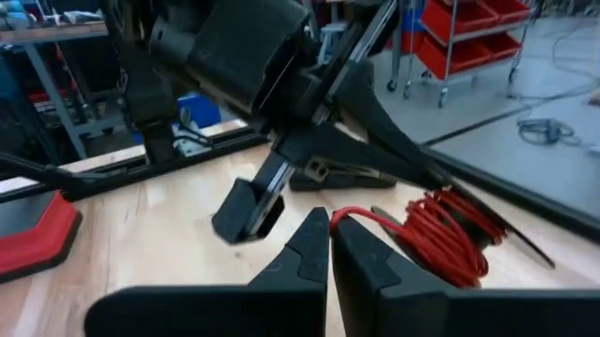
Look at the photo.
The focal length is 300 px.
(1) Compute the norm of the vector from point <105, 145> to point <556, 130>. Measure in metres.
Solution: 3.4 m.
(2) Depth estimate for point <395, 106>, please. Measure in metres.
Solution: 2.9 m.
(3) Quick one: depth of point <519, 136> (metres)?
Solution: 2.1 m.
